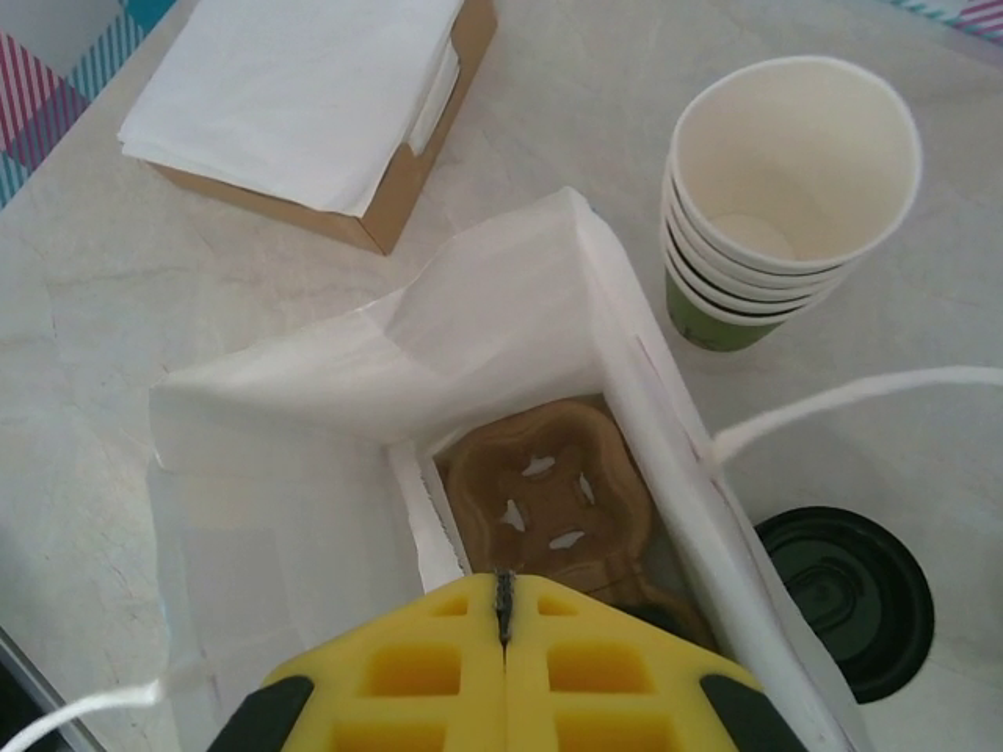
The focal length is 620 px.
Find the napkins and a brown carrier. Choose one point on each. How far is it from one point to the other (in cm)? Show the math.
Napkins: pixel (298, 79), depth ≈ 41.9 cm
Brown carrier: pixel (541, 502), depth ≈ 38.4 cm
Gap in the image plane ≈ 32.6 cm
Depth gap = 41.9 - 38.4 = 3.5 cm
Total distance = √(gap in the image plane² + depth gap²) = √(32.6² + 3.5²) = 32.8 cm
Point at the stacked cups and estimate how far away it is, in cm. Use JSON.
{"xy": [784, 202], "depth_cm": 27.1}
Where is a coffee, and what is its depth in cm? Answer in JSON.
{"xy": [828, 588], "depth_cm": 30.6}
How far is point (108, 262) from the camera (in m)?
0.490
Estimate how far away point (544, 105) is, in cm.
45.1
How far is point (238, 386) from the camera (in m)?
0.163
